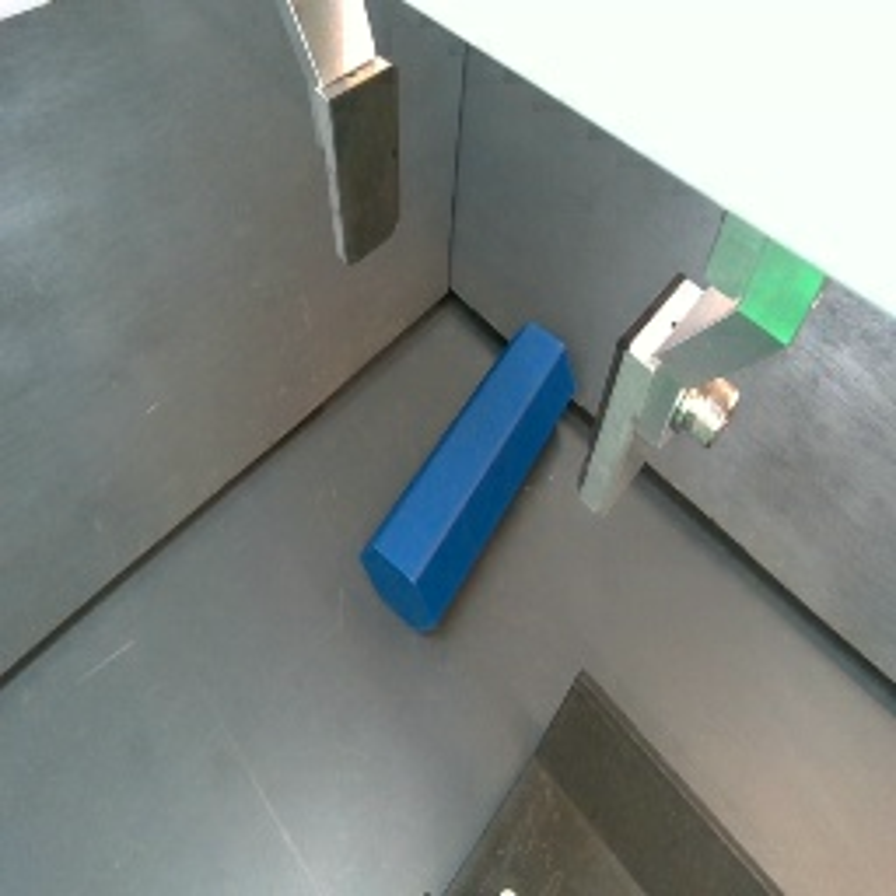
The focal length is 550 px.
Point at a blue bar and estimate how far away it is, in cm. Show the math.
Location: (470, 477)
Edges: (434, 450), (511, 499)
Apparent size = sqrt((511 - 434)^2 + (499 - 450)^2) = 91 px
True size ≈ 4.8 cm
Depth = focal length * true size / apparent size = 550 * 4.8 / 91 = 29.0 cm
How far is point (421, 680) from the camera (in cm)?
28.4
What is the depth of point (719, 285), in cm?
9.4
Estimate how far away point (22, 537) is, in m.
0.28
